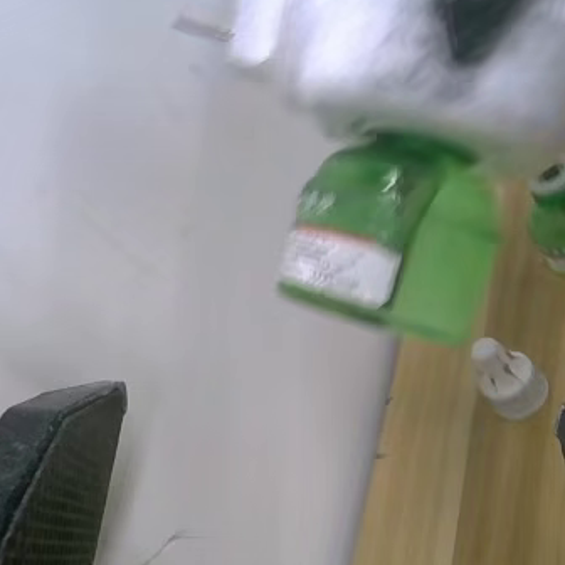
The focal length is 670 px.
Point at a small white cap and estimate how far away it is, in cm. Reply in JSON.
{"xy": [505, 379], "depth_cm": 31.8}
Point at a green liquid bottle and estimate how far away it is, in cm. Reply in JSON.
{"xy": [394, 246], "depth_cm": 13.9}
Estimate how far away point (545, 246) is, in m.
0.34
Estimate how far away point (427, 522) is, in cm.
31.9
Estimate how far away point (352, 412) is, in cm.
34.9
